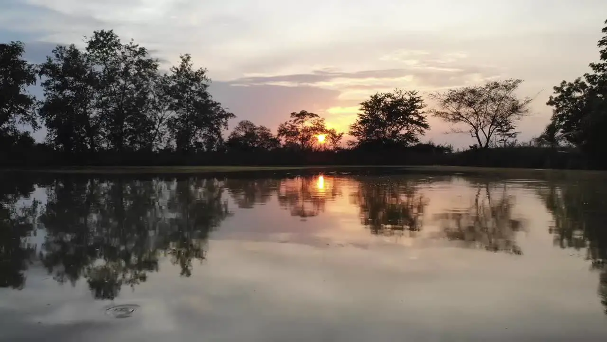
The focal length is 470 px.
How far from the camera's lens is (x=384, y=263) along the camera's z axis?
4605 mm

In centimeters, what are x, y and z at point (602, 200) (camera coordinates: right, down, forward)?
(663, 65, 1033)

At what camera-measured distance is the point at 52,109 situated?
34781 mm

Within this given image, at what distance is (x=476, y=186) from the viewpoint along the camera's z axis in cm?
1516

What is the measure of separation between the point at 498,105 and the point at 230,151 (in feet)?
77.5

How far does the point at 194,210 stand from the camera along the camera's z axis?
341 inches

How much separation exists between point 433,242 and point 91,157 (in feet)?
118

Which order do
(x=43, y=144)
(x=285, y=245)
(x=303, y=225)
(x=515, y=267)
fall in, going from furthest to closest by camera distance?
(x=43, y=144)
(x=303, y=225)
(x=285, y=245)
(x=515, y=267)

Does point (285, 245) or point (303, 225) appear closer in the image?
point (285, 245)

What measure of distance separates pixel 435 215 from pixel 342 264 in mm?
3932

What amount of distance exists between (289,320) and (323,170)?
29.4 metres

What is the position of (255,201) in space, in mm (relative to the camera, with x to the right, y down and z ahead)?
(-1074, 678, 10500)

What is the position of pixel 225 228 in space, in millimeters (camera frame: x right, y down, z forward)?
(-1120, 827, 6691)

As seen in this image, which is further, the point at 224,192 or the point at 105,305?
the point at 224,192

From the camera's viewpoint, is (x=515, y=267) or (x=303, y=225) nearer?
(x=515, y=267)

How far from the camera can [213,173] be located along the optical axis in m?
25.7

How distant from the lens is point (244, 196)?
1145 cm

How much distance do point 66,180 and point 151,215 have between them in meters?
12.4

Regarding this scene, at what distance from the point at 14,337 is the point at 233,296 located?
1.45m

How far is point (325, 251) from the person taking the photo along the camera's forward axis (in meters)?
5.23

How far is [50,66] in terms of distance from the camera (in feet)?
116

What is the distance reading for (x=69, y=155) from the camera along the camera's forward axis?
1436 inches

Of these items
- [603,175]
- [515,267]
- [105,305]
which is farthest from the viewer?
[603,175]
